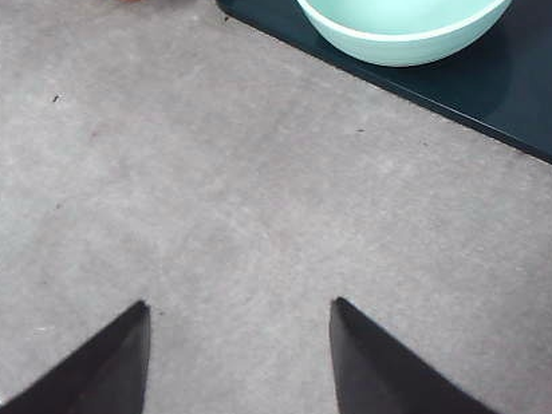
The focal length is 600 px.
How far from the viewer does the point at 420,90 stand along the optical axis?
32.6 cm

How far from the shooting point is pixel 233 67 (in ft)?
1.185

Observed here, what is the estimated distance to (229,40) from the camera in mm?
369

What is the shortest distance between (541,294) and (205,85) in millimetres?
211

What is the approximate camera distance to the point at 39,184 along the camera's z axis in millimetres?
360

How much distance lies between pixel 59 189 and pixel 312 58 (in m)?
0.170

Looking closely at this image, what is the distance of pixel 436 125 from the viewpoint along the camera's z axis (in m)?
0.321

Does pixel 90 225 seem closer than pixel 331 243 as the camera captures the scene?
No

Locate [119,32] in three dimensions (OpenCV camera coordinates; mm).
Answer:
(-103, -115, 389)

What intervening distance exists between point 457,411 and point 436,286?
216 millimetres

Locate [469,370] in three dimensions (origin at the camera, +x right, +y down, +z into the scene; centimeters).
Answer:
(8.5, 7.2, 27.7)

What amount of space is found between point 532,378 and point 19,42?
0.368 meters

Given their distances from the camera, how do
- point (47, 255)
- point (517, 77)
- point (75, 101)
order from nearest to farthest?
point (517, 77) → point (47, 255) → point (75, 101)

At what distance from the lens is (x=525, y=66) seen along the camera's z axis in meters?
0.319

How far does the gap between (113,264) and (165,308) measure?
0.041m

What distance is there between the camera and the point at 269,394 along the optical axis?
29.0cm

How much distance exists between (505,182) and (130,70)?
9.04 inches

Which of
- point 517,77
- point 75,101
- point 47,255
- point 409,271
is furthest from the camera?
point 75,101

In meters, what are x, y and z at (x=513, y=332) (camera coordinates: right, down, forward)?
(0.104, 0.055, 0.279)

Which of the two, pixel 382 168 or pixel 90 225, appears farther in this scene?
pixel 90 225

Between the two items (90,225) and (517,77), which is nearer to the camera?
(517,77)

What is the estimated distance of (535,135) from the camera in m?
0.303

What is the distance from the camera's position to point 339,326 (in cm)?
11.2
